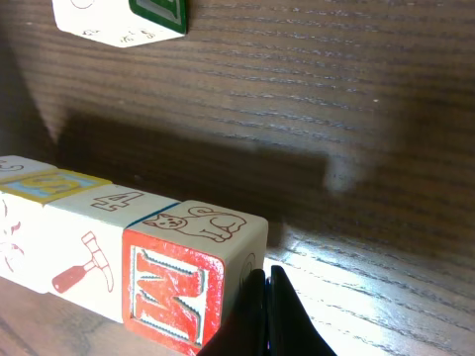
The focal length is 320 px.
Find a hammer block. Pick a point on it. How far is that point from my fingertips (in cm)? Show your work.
Where the fingertips would meet: at (257, 294), depth ≈ 9.5 cm
Hammer block: at (88, 218), depth ≈ 9.3 cm
Ahead = object depth − fingertip depth = 9.3 − 9.5 = -0.2 cm
Right of the fingertips ≈ -4.9 cm
Down from the fingertips ≈ -2.3 cm
Distance = √(ahead² + right² + down²) = √((-0.2)² + (-4.9)² + (-2.3)²) = 5.4 cm
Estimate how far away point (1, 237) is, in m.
0.108
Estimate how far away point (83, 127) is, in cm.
14.2
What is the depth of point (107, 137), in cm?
13.9
